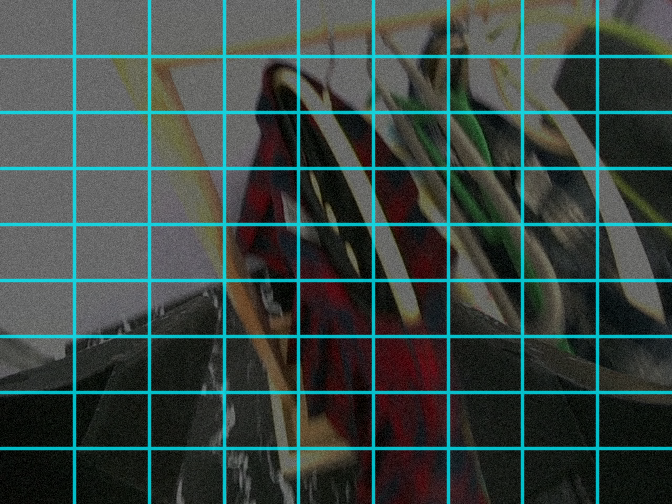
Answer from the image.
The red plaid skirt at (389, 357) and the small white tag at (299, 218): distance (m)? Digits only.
0.141
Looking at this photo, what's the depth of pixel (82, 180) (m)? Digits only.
0.543
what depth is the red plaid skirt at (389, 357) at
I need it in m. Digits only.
0.260
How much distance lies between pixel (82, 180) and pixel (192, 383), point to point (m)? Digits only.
0.534
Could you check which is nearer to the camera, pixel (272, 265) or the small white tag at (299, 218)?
small white tag at (299, 218)
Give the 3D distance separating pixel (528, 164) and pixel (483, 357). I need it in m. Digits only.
0.288
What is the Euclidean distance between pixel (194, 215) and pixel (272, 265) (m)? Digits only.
0.437
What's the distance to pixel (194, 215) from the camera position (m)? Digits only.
0.280
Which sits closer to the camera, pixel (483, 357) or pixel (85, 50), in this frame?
pixel (483, 357)
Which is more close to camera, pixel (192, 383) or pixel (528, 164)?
pixel (192, 383)
